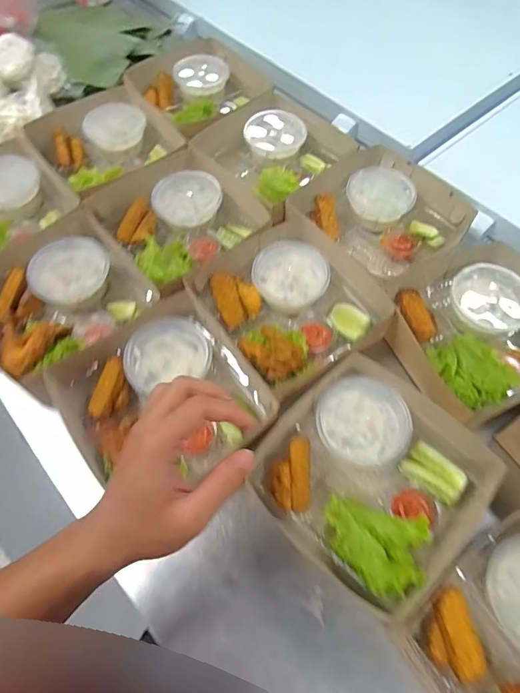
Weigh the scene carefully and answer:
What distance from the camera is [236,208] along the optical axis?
72.3cm

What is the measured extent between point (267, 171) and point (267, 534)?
0.552 metres

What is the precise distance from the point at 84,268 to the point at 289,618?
51.2 centimetres

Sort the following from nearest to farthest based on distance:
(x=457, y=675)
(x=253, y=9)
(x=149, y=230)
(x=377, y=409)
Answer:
(x=457, y=675) < (x=377, y=409) < (x=149, y=230) < (x=253, y=9)

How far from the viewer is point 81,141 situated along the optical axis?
0.761 metres

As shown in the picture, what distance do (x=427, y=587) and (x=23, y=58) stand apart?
0.998 metres

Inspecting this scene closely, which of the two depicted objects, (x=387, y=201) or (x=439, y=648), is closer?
(x=439, y=648)

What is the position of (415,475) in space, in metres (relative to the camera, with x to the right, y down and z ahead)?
(0.176, 0.147, 0.498)

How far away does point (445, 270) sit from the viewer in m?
0.633

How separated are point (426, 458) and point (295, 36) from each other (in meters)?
1.221

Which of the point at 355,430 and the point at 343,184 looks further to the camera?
the point at 343,184

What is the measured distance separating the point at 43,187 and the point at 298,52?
2.948ft

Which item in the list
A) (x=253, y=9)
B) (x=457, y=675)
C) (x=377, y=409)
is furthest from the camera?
(x=253, y=9)

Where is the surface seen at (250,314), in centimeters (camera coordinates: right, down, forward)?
(-1.3, -4.3, 60.1)

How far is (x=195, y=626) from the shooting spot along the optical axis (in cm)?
45.6

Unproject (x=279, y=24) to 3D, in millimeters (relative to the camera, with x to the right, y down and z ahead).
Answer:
(54, -887, 1207)

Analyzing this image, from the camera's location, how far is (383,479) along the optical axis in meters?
0.509

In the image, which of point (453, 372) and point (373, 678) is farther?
point (453, 372)

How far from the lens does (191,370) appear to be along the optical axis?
0.534 meters

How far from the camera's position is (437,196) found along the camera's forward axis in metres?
0.683

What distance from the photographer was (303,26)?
3.968ft

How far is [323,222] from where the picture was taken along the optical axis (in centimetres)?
66.9

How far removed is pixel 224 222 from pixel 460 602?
58.6 cm
